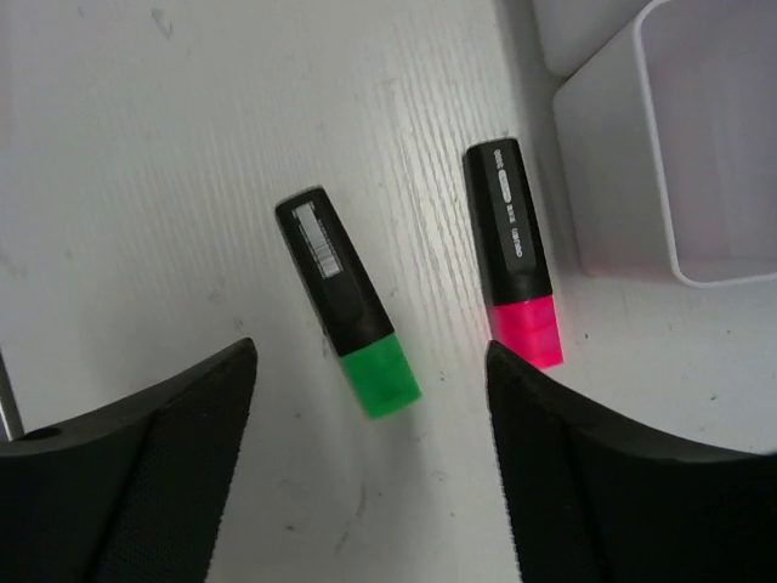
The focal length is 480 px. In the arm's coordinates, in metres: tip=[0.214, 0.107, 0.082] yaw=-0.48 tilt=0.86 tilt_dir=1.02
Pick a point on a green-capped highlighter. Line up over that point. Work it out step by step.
Green-capped highlighter: at (355, 318)
Going straight down, the gripper lands at: (363, 332)
Gap right in the image ≈ -0.003 m
Gap up in the image ≈ 0.006 m
Image right, in the arm's axes = (cos(yaw), sin(yaw)) = (cos(-0.48), sin(-0.48)) = (0.887, -0.462)
Image up, in the arm's axes = (-sin(yaw), cos(yaw)) = (0.462, 0.887)
Move = gap right · image right + gap up · image up = -0.003 · (0.887, -0.462) + 0.006 · (0.462, 0.887) = (0.000, 0.007) m
Target = tip + move = (0.214, 0.107) + (0.000, 0.007) = (0.214, 0.114) m
Distance to move = √(0.000² + 0.007²) = 0.007 m
Lined up before moving (within 0.02 m)? 0.007 < 0.02, so yes
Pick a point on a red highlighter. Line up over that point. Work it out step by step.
Red highlighter: at (514, 267)
Going straight down, the gripper lands at: (363, 332)
Gap right in the image ≈ 0.066 m
Gap up in the image ≈ 0.029 m
Image right, in the arm's axes = (cos(yaw), sin(yaw)) = (cos(-0.48), sin(-0.48)) = (0.887, -0.462)
Image up, in the arm's axes = (-sin(yaw), cos(yaw)) = (0.462, 0.887)
Move = gap right · image right + gap up · image up = 0.066 · (0.887, -0.462) + 0.029 · (0.462, 0.887) = (0.072, -0.005) m
Target = tip + move = (0.214, 0.107) + (0.072, -0.005) = (0.286, 0.102) m
Distance to move = √(0.072² + (-0.005)²) = 0.072 m
Lined up before moving (within 0.02 m)? 0.072 ≥ 0.02, so no
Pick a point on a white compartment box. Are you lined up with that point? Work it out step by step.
White compartment box: at (668, 115)
Going straight down, the gripper lands at: (363, 332)
Gap right in the image ≈ 0.136 m
Gap up in the image ≈ 0.098 m
Image right, in the arm's axes = (cos(yaw), sin(yaw)) = (cos(-0.48), sin(-0.48)) = (0.887, -0.462)
Image up, in the arm's axes = (-sin(yaw), cos(yaw)) = (0.462, 0.887)
Move = gap right · image right + gap up · image up = 0.136 · (0.887, -0.462) + 0.098 · (0.462, 0.887) = (0.166, 0.024) m
Target = tip + move = (0.214, 0.107) + (0.166, 0.024) = (0.380, 0.131) m
Distance to move = √(0.166² + 0.024²) = 0.168 m
Lined up (within 0.02 m)? 0.168 ≥ 0.02, so no
